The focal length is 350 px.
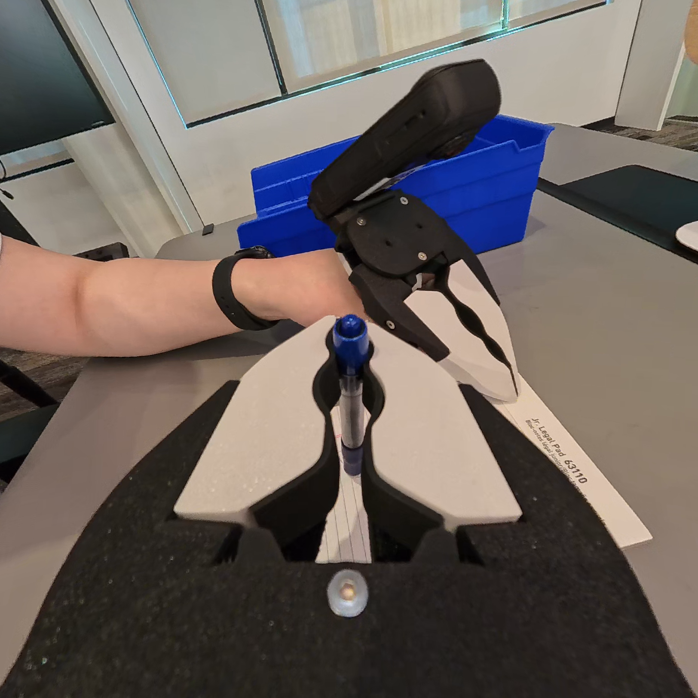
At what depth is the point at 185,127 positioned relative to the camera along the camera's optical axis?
2.353 m

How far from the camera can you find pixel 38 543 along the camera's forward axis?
227mm

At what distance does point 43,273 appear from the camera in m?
0.313

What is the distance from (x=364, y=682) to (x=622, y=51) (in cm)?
382.9

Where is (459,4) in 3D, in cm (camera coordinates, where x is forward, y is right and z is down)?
(226.3, 71.9, -222.0)

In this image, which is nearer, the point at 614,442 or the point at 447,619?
the point at 447,619

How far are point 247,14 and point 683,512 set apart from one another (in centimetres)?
297.4

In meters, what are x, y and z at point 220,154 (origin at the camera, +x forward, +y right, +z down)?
(2.474, -0.902, -1.373)

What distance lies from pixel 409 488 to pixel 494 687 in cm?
3.0

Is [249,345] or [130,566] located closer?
[130,566]

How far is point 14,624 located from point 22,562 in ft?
0.130

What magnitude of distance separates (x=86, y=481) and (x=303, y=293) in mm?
214

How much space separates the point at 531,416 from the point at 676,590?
0.094 meters

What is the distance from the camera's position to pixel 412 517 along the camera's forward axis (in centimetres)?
6.6

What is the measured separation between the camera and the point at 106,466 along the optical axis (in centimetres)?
26.4

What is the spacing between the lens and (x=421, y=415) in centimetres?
8.3

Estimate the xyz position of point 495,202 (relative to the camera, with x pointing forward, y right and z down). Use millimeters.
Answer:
(325, 138, -136)

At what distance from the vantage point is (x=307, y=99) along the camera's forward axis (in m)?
2.373

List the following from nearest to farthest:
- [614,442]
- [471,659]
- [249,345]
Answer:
[471,659] < [614,442] < [249,345]

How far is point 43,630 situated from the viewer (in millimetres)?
47

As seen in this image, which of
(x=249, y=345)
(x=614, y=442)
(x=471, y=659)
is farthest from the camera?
(x=249, y=345)

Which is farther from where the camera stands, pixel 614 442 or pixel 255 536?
pixel 614 442

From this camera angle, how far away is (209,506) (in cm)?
6.3
